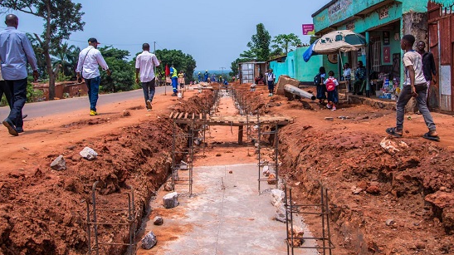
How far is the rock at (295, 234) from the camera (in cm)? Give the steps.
Endpoints: (295, 225), (295, 247)
Actual span ~ 26.4 cm
Apparent span = 247 - 225 = 22 px
Focal length ~ 420 px
Distance from the camera = focal length * actual span / apparent span = 420 * 26.4 / 22 = 504.0 cm
